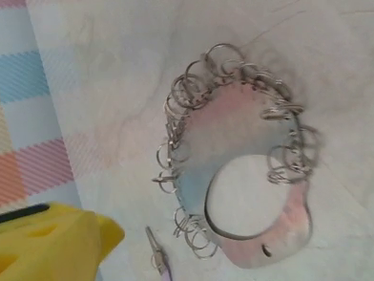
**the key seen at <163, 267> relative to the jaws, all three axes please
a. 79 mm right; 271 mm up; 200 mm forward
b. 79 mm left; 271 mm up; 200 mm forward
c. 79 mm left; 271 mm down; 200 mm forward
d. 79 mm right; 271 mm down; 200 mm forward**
c.

